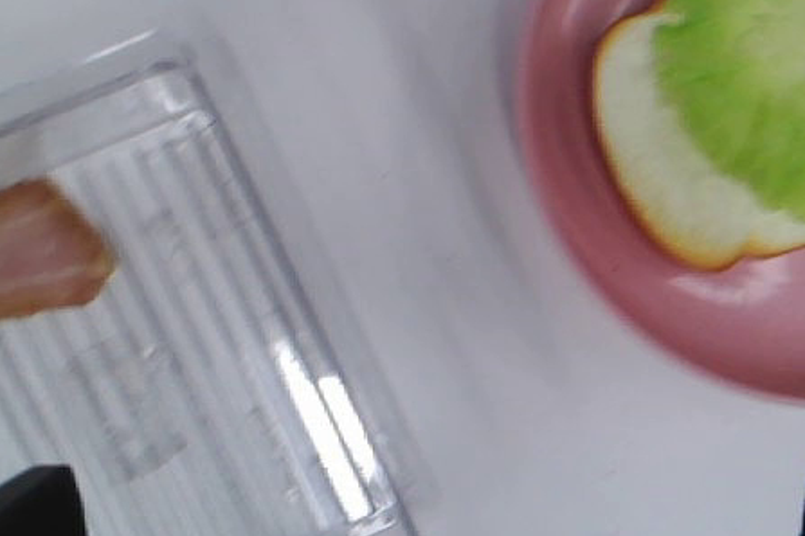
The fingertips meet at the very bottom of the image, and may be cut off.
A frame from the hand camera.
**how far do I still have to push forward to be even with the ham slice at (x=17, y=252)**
210 mm more.

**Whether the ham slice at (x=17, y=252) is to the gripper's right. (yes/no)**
no

